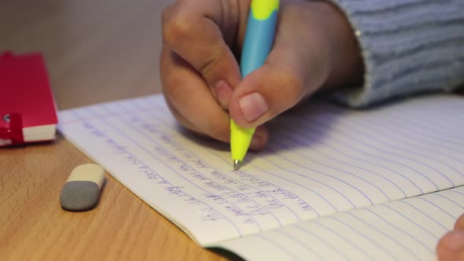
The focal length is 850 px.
Input: Depth to the eraser at (82, 188), please. (in inches)
Output: The picture puts the eraser at (82, 188) at a depth of 14.5 inches.
Input: Planning a pinch grasp on the eraser at (82, 188): how wide is it (inches)?
Output: The eraser at (82, 188) has a width of 0.6 inches.
